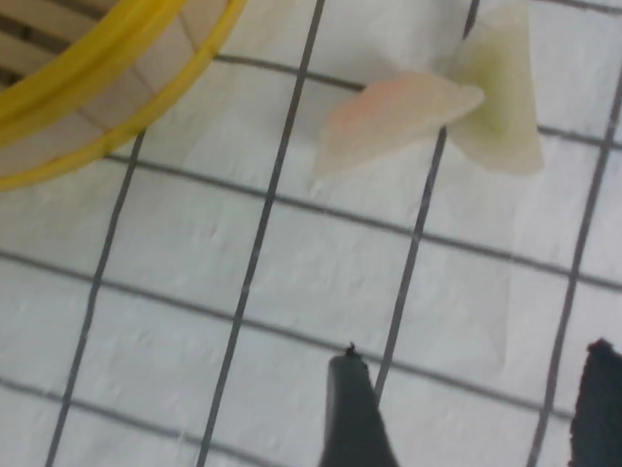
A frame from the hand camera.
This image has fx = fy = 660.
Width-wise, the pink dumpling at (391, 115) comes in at 2.2 cm.
